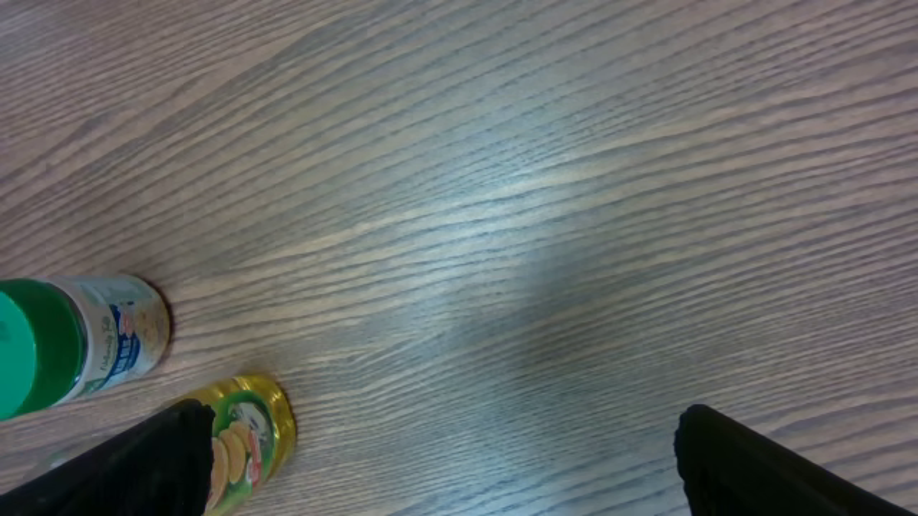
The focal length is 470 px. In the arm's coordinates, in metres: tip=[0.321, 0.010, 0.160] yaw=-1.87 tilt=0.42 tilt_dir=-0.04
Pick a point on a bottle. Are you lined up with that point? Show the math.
Bottle: pixel (83, 324)
Spot straight below the gripper: (490, 312)
Gap right in the image ≈ -0.199 m
Gap up in the image ≈ -0.004 m
Image right, in the arm's axes = (cos(yaw), sin(yaw)) = (cos(-1.87), sin(-1.87)) = (-0.295, -0.956)
Image up, in the arm's axes = (-sin(yaw), cos(yaw)) = (0.956, -0.295)
Move = gap right × image right + gap up × image up = -0.199 × (-0.295, -0.956) + (-0.004) × (0.956, -0.295) = (0.055, 0.191) m
New position = tip + move = (0.321, 0.010) + (0.055, 0.191) = (0.376, 0.201) m
Length of the move = √(0.055² + 0.191²) = 0.199 m
Lined up (within 0.02 m)? 0.199 ≥ 0.02, so no
